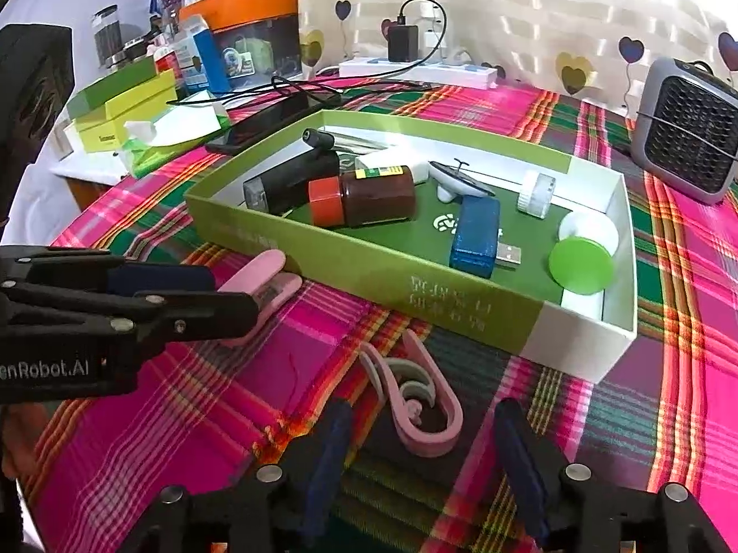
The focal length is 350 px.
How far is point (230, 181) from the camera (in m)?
0.191
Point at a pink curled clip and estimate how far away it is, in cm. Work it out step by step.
Location: (427, 383)
Edges: (391, 405), (443, 377)
Size in the image = √((443 − 391)² + (405 − 377)²) = 59 px
Real size ≈ 2.0 cm
Distance from the camera = focal length × real size / size in the image = 350 × 2.0 / 59 = 11.9 cm
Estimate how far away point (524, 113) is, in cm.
35.2
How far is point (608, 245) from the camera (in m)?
0.156
